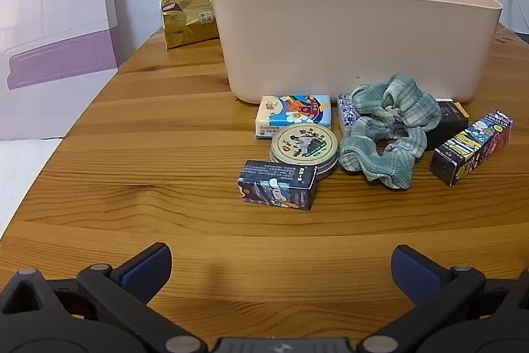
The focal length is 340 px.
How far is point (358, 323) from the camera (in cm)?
17.1
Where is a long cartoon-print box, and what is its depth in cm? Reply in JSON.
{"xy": [471, 147], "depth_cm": 24.3}
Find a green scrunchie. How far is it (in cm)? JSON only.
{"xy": [390, 129], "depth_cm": 25.7}
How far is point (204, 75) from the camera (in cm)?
40.2
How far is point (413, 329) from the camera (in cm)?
6.5
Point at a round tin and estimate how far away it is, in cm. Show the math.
Location: (303, 145)
Endpoints: (274, 136), (337, 156)
Size in the image = √((337 - 274)² + (156 - 136)²) = 66 px
Actual size ≈ 5.2 cm
Distance from the camera = focal length · actual size / size in the image = 340 · 5.2 / 66 = 26.8 cm
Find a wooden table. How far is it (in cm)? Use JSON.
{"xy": [147, 165], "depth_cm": 27.9}
